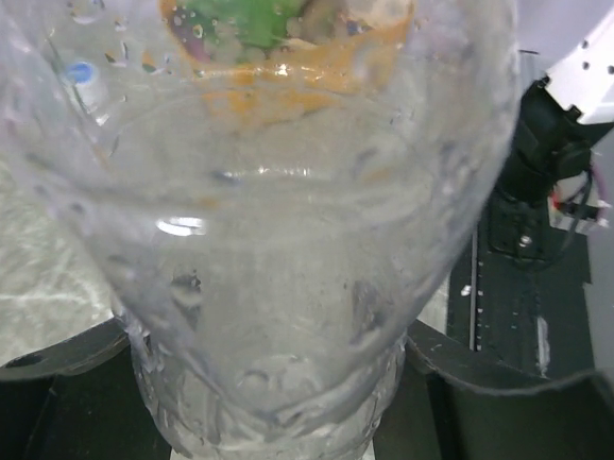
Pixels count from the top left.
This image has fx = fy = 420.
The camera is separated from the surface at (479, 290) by 464 millimetres.
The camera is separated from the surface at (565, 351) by 426 millimetres.
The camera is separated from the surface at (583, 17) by 625 millimetres.
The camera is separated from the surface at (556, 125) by 406 millimetres.
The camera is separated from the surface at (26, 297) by 443 millimetres.
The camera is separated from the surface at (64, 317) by 433 millimetres.
